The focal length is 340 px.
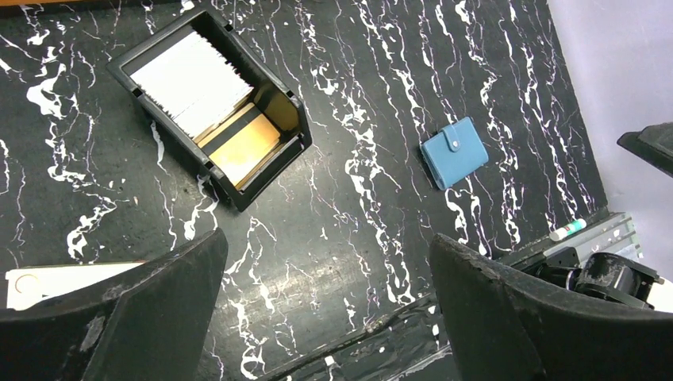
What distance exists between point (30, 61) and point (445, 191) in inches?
20.76

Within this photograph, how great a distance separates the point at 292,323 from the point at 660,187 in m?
0.707

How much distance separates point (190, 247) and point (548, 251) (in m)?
0.648

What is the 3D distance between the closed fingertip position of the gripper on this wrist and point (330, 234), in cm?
29.7

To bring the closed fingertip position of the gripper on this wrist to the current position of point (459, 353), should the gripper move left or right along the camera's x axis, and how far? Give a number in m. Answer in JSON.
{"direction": "right", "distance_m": 0.045}

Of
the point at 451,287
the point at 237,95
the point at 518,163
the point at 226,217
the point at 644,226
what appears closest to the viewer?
the point at 451,287

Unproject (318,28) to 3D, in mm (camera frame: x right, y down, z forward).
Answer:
(-16, -227, 470)

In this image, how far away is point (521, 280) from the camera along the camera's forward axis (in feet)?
0.289

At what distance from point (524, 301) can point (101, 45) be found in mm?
451

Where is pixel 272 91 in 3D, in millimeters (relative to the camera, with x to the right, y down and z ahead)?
(-62, -110, 369)

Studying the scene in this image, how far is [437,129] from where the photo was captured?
1.739 ft

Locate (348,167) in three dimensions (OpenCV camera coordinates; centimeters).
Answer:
(2.5, -3.6, 46.4)

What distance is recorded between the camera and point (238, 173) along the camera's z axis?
40.4 cm

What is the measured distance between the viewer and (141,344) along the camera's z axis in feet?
0.274

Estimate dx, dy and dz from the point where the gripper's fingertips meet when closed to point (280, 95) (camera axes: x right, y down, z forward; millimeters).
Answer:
(-51, -122, 216)

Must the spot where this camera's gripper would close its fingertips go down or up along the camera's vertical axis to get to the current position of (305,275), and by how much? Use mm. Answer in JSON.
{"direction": "down", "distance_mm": 84}

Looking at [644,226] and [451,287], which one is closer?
[451,287]

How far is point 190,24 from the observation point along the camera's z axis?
33.5cm

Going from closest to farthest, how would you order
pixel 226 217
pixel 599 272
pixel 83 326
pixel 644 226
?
pixel 83 326 → pixel 226 217 → pixel 599 272 → pixel 644 226

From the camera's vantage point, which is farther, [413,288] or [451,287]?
[413,288]

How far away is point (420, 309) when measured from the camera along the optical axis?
0.484 metres

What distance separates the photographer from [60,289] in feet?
0.987

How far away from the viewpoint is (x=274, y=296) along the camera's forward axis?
1.338 ft

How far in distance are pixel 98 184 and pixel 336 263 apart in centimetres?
28.2

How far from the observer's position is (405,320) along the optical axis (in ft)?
1.557

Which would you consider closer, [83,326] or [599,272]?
[83,326]

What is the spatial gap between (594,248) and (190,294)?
0.761 metres
